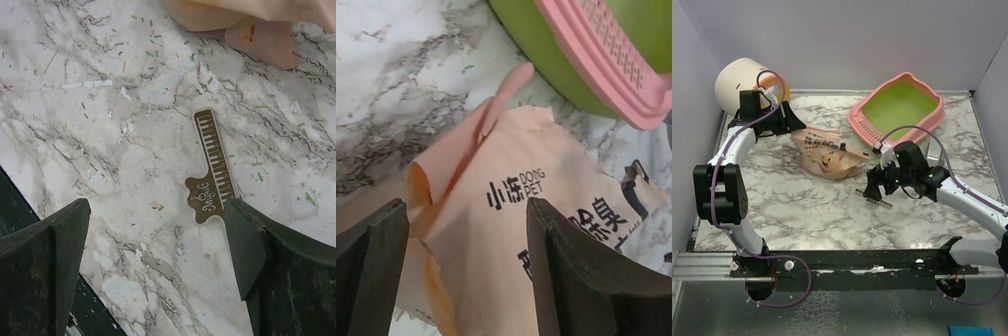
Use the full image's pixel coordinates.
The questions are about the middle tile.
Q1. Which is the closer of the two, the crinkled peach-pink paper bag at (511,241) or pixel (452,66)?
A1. the crinkled peach-pink paper bag at (511,241)

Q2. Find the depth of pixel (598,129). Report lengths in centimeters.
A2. around 49.8 centimeters

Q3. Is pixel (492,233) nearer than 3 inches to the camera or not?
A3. no

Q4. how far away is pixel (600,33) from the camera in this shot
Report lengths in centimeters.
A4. around 33.1 centimeters

